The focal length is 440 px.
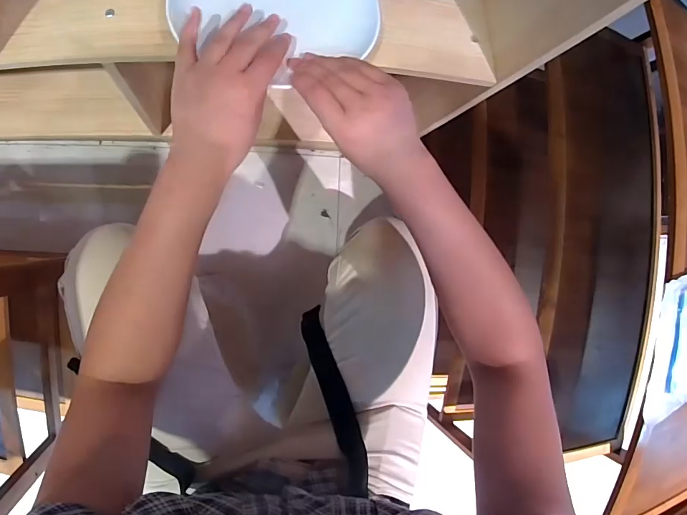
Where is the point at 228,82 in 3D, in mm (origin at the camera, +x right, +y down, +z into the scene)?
(-82, -128, 296)

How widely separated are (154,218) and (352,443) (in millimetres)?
350

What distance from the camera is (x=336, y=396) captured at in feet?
1.768

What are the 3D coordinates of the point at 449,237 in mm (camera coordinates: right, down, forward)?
(89, -15, 363)

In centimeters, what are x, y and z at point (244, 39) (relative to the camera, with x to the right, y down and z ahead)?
(-7.4, -17.3, 31.2)

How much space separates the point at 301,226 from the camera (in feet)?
2.793

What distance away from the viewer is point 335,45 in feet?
1.223

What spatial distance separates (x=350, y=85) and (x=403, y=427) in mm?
433

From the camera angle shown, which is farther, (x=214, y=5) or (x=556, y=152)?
(x=556, y=152)

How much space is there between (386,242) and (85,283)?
395mm

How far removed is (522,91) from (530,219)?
23.5cm

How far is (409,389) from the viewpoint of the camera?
57.4 centimetres

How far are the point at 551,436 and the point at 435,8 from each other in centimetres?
45.5

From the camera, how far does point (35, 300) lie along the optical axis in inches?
16.89

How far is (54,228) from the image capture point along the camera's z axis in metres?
0.726

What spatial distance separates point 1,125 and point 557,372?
1017mm

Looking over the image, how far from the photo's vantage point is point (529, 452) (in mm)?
295

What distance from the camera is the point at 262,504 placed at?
278mm

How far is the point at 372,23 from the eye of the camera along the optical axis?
374 mm
